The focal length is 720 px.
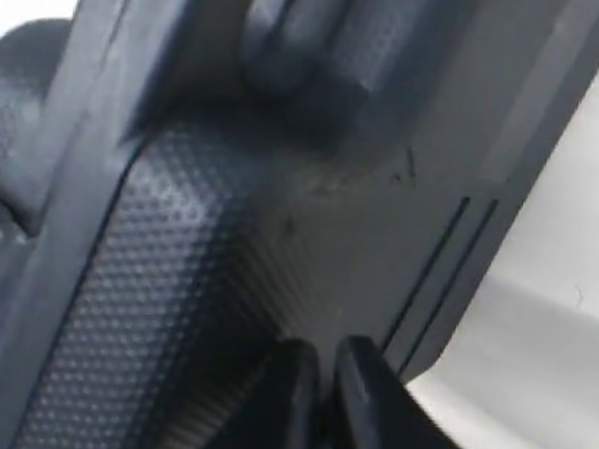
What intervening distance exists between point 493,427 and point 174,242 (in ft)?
0.739

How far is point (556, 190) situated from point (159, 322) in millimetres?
218

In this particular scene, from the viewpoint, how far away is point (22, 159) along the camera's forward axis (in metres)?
0.106

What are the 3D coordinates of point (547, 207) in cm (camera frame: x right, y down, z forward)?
(9.6, -0.7, 28.0)

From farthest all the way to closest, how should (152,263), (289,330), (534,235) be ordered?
(534,235), (289,330), (152,263)

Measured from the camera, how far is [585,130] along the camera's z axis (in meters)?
0.273

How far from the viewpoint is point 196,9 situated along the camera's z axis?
3.69 inches

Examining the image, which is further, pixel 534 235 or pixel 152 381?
pixel 534 235

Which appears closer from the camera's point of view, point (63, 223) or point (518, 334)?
point (63, 223)

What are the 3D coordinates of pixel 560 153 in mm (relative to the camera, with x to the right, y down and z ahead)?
(101, -27, 278)

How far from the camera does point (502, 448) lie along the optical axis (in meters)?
0.282

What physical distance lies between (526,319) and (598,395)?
3.7 cm

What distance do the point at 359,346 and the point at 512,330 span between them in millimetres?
189

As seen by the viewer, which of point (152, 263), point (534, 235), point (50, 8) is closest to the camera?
point (152, 263)

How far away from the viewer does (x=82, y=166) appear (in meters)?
0.100

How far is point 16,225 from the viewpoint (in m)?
0.108

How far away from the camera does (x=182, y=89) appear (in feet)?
0.323

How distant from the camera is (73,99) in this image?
10.0cm

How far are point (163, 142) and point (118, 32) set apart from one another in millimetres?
16

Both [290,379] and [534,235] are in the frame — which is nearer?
[290,379]

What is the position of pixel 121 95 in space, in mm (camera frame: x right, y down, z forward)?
(-24, -17, 96)

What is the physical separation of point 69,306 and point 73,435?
1.8 centimetres

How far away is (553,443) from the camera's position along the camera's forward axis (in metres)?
0.268
